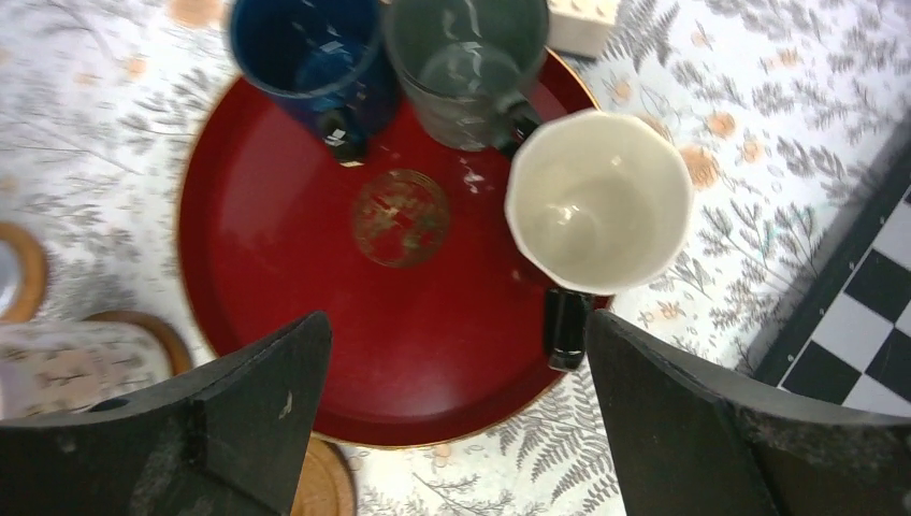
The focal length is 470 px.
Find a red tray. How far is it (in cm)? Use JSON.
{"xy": [295, 247], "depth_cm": 32.7}
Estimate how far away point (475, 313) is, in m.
0.315
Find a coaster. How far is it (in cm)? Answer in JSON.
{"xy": [330, 473], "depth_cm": 30.2}
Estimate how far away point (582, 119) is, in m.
0.210
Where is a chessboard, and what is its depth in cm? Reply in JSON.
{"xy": [836, 360], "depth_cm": 28.3}
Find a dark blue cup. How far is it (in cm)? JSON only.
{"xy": [308, 51], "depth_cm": 31.6}
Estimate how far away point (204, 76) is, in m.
0.353
